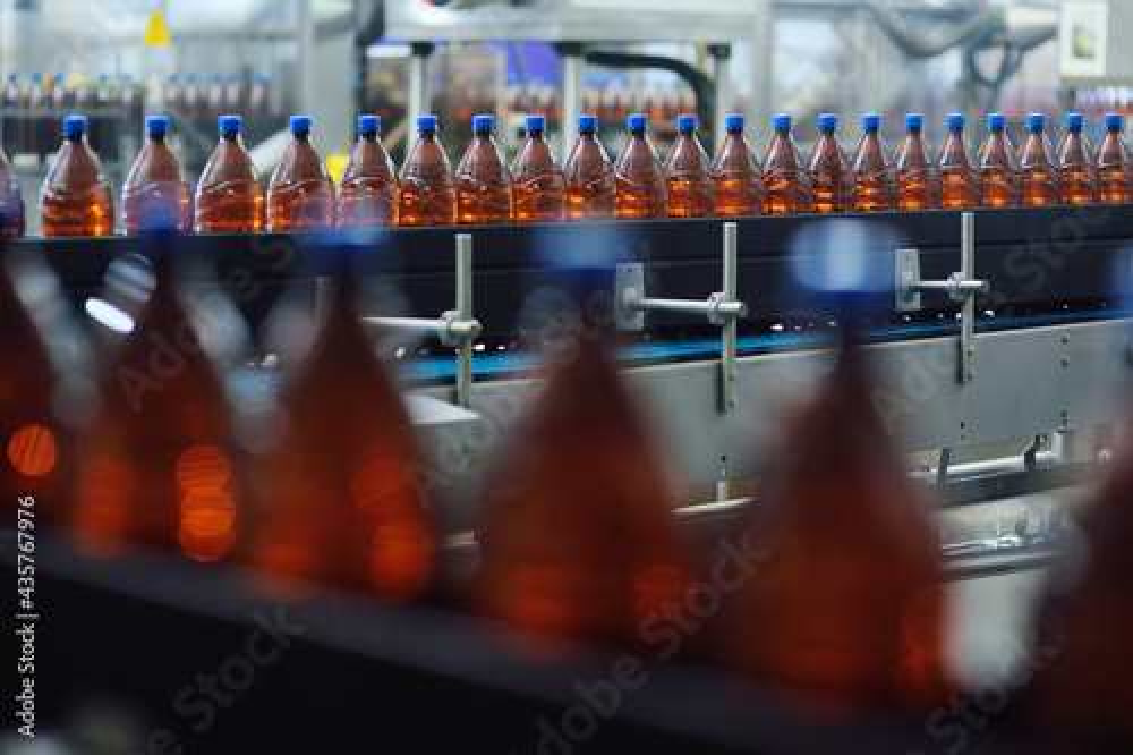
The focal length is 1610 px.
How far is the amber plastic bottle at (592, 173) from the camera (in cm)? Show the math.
Opposite edges: (585, 114), (592, 219)
True size ≈ 18.8 cm
Size in pixels = √((592 − 585)² + (219 − 114)²) = 105 px
Distance from the camera = focal length × true size ÷ size in pixels = 1610 × 18.8 ÷ 105 = 288.3 cm
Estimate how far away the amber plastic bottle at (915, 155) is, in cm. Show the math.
Opposite edges: (914, 113), (921, 209)
True size ≈ 19.7 cm
Size in pixels = √((921 − 914)² + (209 − 113)²) = 96 px
Distance from the camera = focal length × true size ÷ size in pixels = 1610 × 19.7 ÷ 96 = 330.4 cm
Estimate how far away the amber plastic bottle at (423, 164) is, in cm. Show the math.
Opposite edges: (427, 115), (426, 225)
True size ≈ 18.6 cm
Size in pixels = √((427 − 426)² + (225 − 115)²) = 110 px
Distance from the camera = focal length × true size ÷ size in pixels = 1610 × 18.6 ÷ 110 = 272.2 cm
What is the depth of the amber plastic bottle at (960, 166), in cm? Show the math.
Opposite edges: (956, 113), (962, 208)
True size ≈ 19.9 cm
Size in pixels = √((962 − 956)² + (208 − 113)²) = 95 px
Distance from the camera = focal length × true size ÷ size in pixels = 1610 × 19.9 ÷ 95 = 337.3 cm
